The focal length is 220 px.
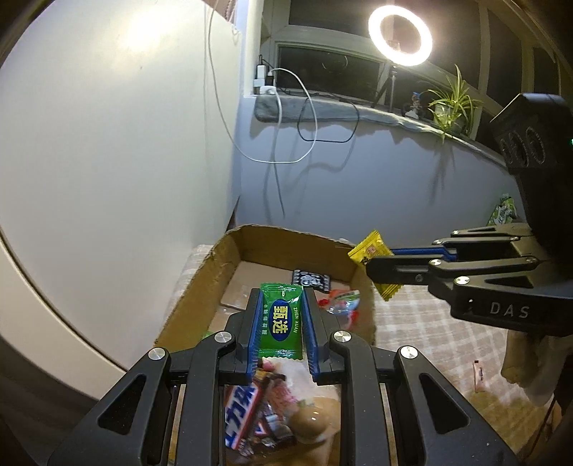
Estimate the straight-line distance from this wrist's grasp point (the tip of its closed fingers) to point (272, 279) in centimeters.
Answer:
15.1

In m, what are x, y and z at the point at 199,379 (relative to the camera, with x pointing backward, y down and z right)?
(-0.054, 0.044, -0.026)

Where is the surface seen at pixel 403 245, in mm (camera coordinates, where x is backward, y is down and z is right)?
(-827, 30, 505)

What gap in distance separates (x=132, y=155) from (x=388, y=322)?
1.105ft

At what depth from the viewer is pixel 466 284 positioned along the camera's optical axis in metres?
0.070

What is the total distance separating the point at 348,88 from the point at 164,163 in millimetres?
1335

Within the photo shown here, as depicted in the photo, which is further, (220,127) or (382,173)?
(382,173)

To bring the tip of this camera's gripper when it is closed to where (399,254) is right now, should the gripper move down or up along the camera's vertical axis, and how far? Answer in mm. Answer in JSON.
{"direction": "up", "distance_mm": 24}

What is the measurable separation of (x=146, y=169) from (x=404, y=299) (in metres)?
0.356

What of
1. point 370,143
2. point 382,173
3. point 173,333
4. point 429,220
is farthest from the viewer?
point 429,220

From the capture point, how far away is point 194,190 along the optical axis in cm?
33.3

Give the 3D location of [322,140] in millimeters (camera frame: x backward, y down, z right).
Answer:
(-600, -289, 118)

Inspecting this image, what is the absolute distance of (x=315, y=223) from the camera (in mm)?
781

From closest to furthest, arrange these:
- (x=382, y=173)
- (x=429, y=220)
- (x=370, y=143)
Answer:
(x=370, y=143), (x=382, y=173), (x=429, y=220)

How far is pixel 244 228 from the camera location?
0.890 ft

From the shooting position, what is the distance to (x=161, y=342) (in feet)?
0.481

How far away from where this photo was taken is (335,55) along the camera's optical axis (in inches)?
37.91

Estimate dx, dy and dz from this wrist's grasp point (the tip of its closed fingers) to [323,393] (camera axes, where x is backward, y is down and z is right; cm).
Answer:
(-1.2, 8.9, 3.3)

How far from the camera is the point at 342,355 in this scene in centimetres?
7.1

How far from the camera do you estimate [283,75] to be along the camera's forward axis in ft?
3.471

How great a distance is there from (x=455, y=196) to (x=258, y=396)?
939 mm

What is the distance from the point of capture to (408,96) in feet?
2.941

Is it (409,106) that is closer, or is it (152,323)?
(152,323)

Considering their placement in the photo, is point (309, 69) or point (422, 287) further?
point (309, 69)

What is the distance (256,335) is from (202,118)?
13.71 inches

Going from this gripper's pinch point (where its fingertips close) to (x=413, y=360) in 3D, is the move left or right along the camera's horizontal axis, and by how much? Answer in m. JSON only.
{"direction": "right", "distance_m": 0.046}

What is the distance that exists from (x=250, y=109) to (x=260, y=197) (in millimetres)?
294
